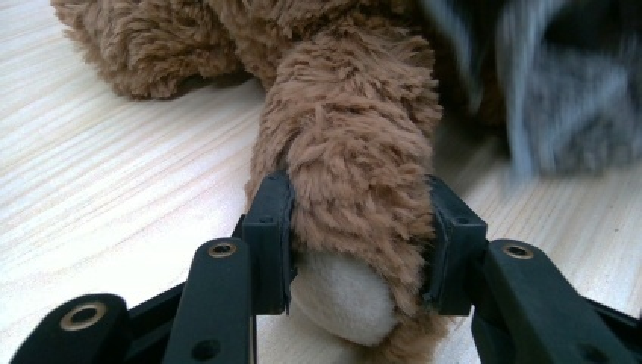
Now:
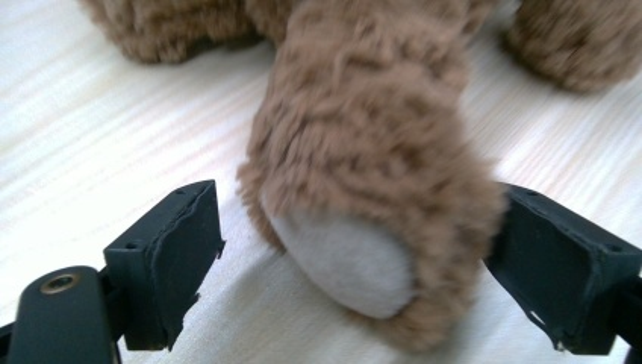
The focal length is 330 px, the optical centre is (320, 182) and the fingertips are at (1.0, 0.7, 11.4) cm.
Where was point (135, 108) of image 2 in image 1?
[125, 141]
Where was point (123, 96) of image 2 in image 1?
[112, 129]
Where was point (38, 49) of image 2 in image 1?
[25, 85]
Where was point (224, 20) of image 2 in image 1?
[215, 61]
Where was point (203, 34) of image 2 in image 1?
[194, 72]
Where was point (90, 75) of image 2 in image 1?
[78, 110]
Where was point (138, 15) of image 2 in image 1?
[133, 56]
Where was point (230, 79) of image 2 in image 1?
[220, 113]
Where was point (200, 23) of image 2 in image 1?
[192, 63]
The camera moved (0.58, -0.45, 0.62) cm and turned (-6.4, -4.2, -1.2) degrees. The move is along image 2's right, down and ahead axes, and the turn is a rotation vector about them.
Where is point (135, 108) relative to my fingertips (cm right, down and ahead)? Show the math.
In image 1: (125, 141)
Lens distortion: small
Without the rotation = (125, 141) rotated by (6.4, 4.2, 1.2) degrees = (154, 101)
Parallax in x = 154 − 135 = 19 px
Pixels from centre = 154 − 320 = -166 px
Depth = (focal length × move right − pixels from centre × move ahead) / parallax = (330 × 0.58 − (-166) × 0.62) / 19 = (191.4 − (-102.92)) / 19 = 294.32 / 19 = 15.5 cm
Right of the camera = (x − centre x) × depth / focal length = (135 − 320) × 15.5 / 330 = -8.7 cm
Down from the camera = (y − centre y) × depth / focal length = (108 − 182) × 15.5 / 330 = -3.5 cm
From the fingertips = (right, down, depth) − fingertips = (-8.7, -3.5, 15.5) − (1.0, 0.7, 11.4) = (-9.7, -4.2, 4.1) cm
Would closing now pinch that exact spot? no
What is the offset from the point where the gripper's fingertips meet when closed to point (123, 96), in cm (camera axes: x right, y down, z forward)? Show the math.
In image 1: (112, 129)
Lens distortion: small
Without the rotation = (112, 129) rotated by (6.4, 4.2, 1.2) degrees = (141, 89)
Parallax in x = 141 − 123 = 18 px
Pixels from centre = 141 − 320 = -179 px
Depth = (focal length × move right − pixels from centre × move ahead) / parallax = (330 × 0.58 − (-179) × 0.62) / 18 = (191.4 − (-110.98)) / 18 = 302.38 / 18 = 16.8 cm
Right of the camera ≈ -10.2 cm
Down from the camera ≈ -4.4 cm
From the fingertips = (right, down, depth) − fingertips = (-10.2, -4.4, 16.8) − (1.0, 0.7, 11.4) = (-11.2, -5.1, 5.4) cm
Would closing now pinch that exact spot? no
